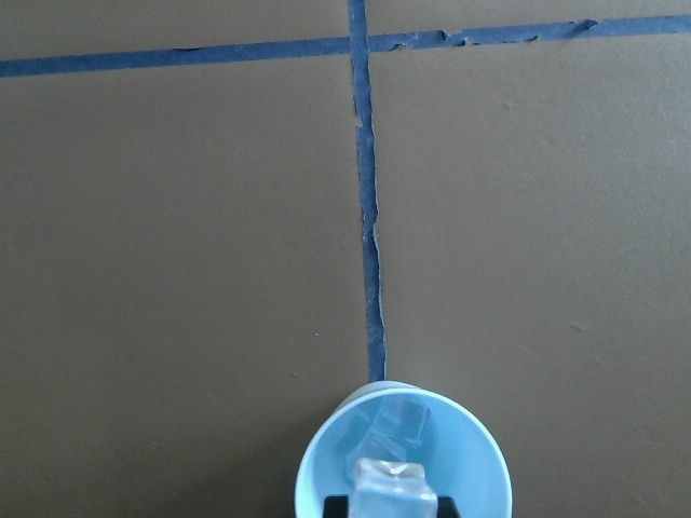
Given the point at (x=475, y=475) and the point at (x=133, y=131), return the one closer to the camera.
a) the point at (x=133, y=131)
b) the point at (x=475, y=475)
b

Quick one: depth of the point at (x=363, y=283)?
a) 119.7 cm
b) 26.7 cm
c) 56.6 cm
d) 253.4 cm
b

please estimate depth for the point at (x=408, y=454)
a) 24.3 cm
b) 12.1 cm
a

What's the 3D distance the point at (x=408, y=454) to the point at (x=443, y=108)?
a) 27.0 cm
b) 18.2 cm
b

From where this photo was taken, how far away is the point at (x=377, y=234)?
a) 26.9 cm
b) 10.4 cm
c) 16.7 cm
a

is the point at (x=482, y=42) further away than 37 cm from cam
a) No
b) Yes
a

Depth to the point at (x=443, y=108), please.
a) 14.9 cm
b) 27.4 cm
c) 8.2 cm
b

